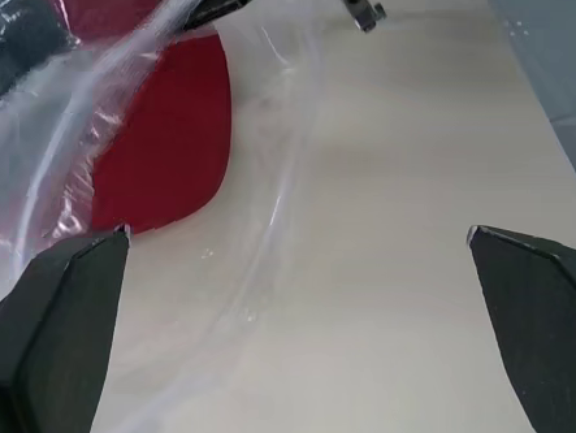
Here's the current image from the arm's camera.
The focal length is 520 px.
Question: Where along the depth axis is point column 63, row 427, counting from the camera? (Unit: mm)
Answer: 68 mm or so.

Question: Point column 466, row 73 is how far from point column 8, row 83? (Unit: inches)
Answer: Around 9.7 in.

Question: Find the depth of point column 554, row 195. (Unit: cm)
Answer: I'd say 26.8 cm.

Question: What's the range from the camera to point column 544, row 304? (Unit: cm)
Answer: Depth: 8.1 cm.

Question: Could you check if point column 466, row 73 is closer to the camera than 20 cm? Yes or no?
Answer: no

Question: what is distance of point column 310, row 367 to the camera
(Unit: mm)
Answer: I'd say 213 mm.

